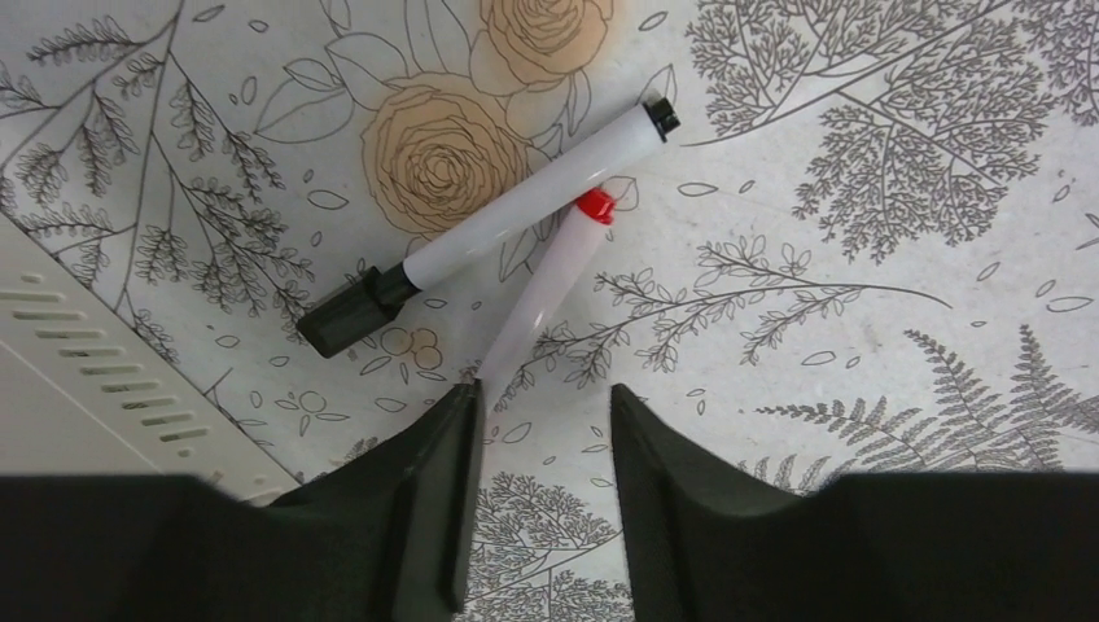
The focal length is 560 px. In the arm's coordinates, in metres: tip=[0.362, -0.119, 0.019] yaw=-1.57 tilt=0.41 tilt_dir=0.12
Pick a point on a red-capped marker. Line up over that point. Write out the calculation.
Red-capped marker: at (582, 233)
Where the gripper would land: (545, 369)
Gap right in the picture ≈ 0.009 m
Gap up in the picture ≈ 0.042 m
Picture right, in the arm's axes = (cos(yaw), sin(yaw)) = (cos(-1.57), sin(-1.57)) = (0.001, -1.000)
Picture up, in the arm's axes = (-sin(yaw), cos(yaw)) = (1.000, 0.001)
Move = gap right * picture right + gap up * picture up = 0.009 * (0.001, -1.000) + 0.042 * (1.000, 0.001) = (0.042, -0.009) m
Target = tip + move = (0.362, -0.119) + (0.042, -0.009) = (0.404, -0.128) m
Distance to move = sqrt(0.042^2 + (-0.009)^2) = 0.043 m
Lined up before the move (within 0.02 m)? 0.043 >= 0.02, so no
